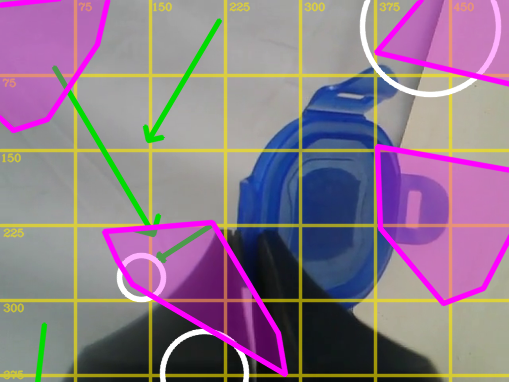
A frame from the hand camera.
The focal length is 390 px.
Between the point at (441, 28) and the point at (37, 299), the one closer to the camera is the point at (37, 299).
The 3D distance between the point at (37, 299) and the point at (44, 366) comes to 6.3 cm.
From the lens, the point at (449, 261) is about 38.1 cm away.
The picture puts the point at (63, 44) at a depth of 39.7 cm.
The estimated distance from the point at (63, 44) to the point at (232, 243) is 37.1 cm.
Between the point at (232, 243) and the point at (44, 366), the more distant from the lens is the point at (44, 366).
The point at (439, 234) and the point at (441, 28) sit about 28.9 cm from each other.
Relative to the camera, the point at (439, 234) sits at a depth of 40.1 cm.
